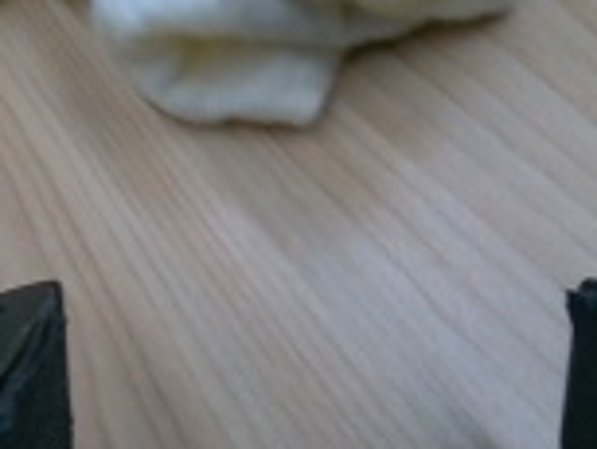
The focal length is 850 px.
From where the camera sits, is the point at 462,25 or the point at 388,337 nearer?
the point at 388,337

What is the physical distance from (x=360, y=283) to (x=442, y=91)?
1.63 inches

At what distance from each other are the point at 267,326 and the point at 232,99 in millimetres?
41

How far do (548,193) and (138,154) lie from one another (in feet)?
0.224

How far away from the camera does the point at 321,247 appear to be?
135 millimetres

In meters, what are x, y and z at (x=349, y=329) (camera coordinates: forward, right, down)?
(0.128, 0.007, 0.016)

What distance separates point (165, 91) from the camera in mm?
144

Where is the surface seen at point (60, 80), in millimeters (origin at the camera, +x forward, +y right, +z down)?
(154, -44, -26)

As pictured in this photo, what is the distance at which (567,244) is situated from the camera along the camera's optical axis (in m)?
0.136

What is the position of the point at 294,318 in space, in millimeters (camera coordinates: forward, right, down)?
(128, -1, 14)

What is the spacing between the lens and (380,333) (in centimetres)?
12.7

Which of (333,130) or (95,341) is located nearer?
(95,341)

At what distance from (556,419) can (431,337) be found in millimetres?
21

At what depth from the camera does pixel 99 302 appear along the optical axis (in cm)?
13.0

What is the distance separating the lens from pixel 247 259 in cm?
13.4

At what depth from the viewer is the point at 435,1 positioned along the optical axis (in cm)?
14.4

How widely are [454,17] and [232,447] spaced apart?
8.4 cm

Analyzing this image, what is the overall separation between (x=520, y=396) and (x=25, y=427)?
2.96 inches

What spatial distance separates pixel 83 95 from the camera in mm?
152

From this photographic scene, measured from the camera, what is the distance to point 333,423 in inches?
4.71
